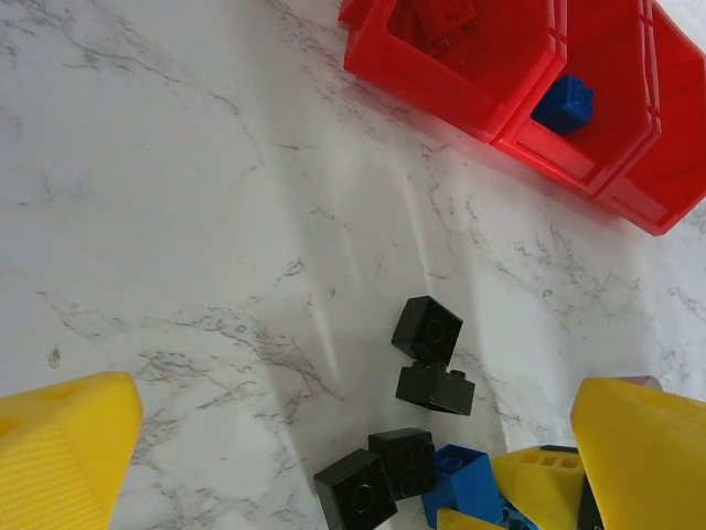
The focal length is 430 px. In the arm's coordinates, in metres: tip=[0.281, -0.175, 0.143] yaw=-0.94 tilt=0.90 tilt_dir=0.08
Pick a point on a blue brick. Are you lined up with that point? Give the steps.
Blue brick: at (467, 490)
Going straight down, the gripper lands at: (201, 374)
Gap right in the image ~ 0.139 m
Gap up in the image ~ -0.063 m
Image right, in the arm's axes = (cos(yaw), sin(yaw)) = (cos(-0.94), sin(-0.94)) = (0.590, -0.808)
Image up, in the arm's axes = (-sin(yaw), cos(yaw)) = (0.808, 0.590)
Move = gap right * image right + gap up * image up = 0.139 * (0.590, -0.808) + (-0.063) * (0.808, 0.590) = (0.031, -0.149) m
Goal = tip + move = (0.281, -0.175) + (0.031, -0.149) = (0.312, -0.324) m
Distance to move = sqrt(0.031**2 + (-0.149)**2) = 0.152 m
Lined up (within 0.02 m)? 0.152 >= 0.02, so no
